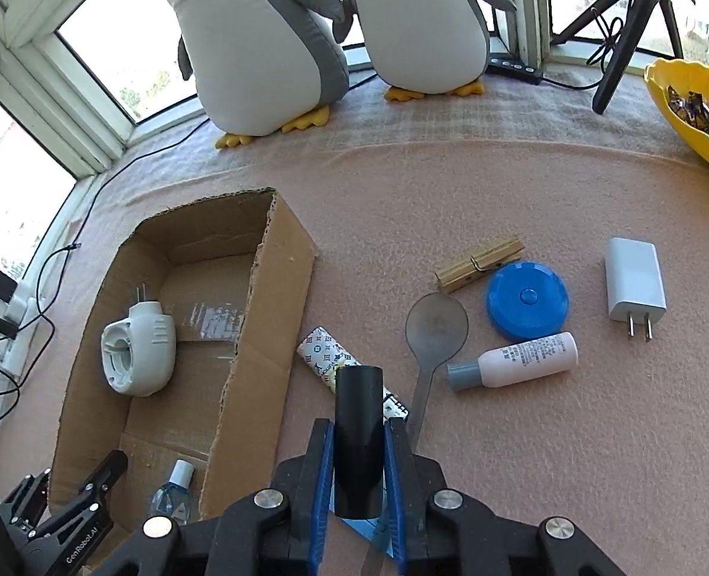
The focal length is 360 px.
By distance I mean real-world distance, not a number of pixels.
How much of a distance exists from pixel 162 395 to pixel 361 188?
0.228m

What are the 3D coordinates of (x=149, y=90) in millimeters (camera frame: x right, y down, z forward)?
(-359, -363, 507)

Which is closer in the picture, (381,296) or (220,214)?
(381,296)

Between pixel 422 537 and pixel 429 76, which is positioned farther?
pixel 429 76

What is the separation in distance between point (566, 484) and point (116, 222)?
561 millimetres

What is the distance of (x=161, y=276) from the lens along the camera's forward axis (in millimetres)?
307

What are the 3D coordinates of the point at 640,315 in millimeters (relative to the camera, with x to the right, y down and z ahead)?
(165, 10, 164)

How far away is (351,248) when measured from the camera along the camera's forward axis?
26.3 centimetres

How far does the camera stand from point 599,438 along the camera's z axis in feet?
0.493

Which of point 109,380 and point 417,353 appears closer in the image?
point 417,353

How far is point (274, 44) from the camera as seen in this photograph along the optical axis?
30.1cm

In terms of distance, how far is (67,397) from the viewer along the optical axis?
8.16 inches

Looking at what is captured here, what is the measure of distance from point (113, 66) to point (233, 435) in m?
0.660

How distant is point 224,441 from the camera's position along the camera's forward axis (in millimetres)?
151

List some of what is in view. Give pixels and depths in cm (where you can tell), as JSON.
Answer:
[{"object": "white bottle", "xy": [516, 362], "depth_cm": 17.0}, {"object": "small blue bottle", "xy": [173, 492], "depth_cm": 18.1}, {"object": "black cylinder", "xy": [356, 445], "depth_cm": 11.0}, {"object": "open cardboard box", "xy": [268, 332], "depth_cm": 19.7}, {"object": "metal spoon", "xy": [433, 338], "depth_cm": 20.1}, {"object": "patterned tube", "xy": [333, 359]}]

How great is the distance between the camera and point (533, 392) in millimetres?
175

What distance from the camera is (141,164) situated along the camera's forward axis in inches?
19.91

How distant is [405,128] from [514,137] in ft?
0.333
